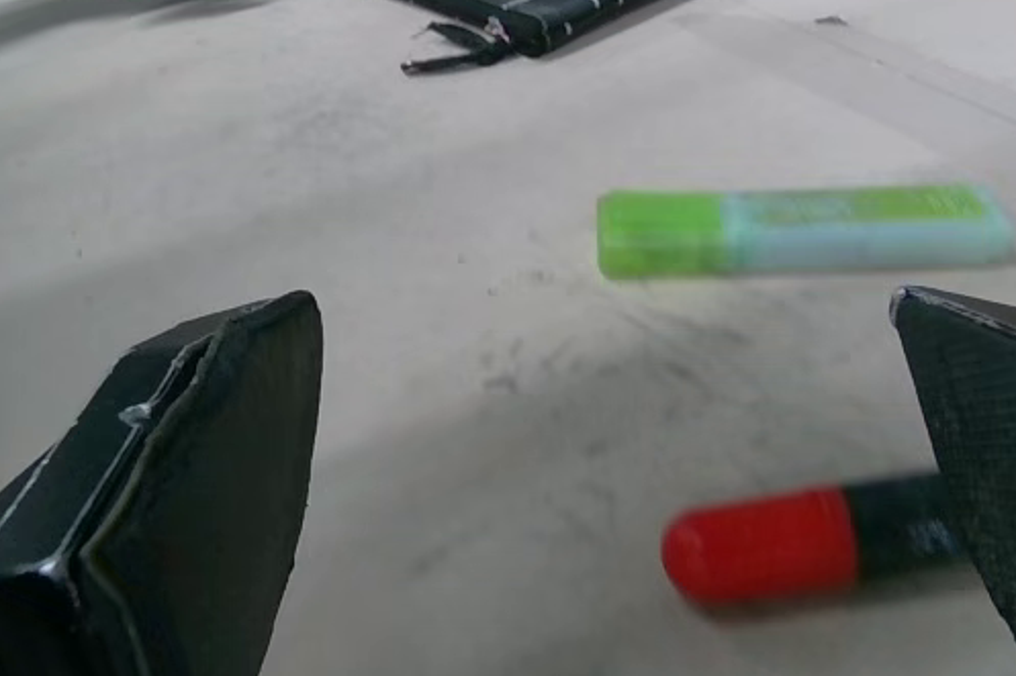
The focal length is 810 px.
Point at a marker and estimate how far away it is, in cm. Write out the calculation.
Location: (790, 544)
Endpoints: (801, 490), (819, 592)
Apparent span = sqrt((819 - 801)**2 + (592 - 490)**2) = 104 px
Physical span ~ 1.8 cm
Distance from the camera = focal length * physical span / apparent span = 810 * 1.8 / 104 = 14.0 cm
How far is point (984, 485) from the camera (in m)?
0.082
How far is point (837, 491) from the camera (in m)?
0.149
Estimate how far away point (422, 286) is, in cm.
23.0
